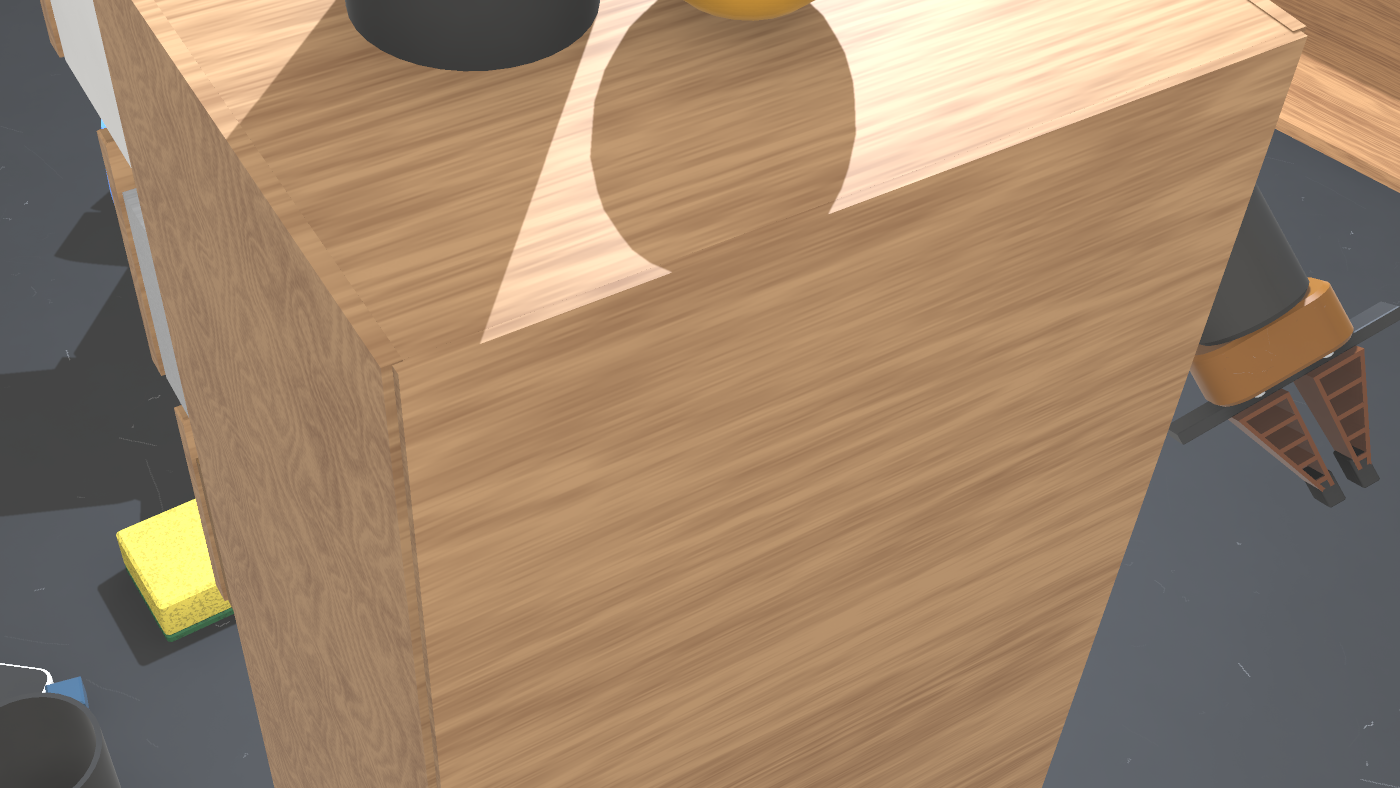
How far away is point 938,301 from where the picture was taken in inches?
20.48

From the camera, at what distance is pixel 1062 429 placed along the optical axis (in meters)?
0.61

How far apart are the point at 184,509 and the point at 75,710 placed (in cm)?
18.6

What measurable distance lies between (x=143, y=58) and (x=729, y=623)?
0.26 metres

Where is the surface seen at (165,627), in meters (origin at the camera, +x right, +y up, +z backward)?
(-0.317, -0.138, -1.038)

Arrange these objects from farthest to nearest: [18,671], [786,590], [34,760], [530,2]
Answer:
[18,671] > [34,760] > [786,590] > [530,2]

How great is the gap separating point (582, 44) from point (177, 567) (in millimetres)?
633

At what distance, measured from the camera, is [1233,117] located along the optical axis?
0.54m

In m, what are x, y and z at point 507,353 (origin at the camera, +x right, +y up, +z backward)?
(-0.047, 0.010, -0.431)

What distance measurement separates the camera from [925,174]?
479 millimetres

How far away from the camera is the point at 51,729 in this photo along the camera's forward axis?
935mm

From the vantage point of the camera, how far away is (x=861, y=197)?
0.47 meters

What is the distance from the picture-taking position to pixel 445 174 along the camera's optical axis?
46.8 cm

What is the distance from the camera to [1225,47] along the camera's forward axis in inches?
20.82

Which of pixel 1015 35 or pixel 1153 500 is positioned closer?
pixel 1015 35

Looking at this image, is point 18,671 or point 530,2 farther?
point 18,671

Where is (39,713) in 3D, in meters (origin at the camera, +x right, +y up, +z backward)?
(-0.348, -0.168, -0.924)

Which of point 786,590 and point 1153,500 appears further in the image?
point 1153,500

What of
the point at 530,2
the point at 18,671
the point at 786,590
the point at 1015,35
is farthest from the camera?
the point at 18,671

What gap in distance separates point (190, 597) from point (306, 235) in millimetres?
639

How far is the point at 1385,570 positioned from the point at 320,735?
73.6 centimetres

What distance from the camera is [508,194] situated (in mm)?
464

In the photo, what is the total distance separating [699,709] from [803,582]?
60mm
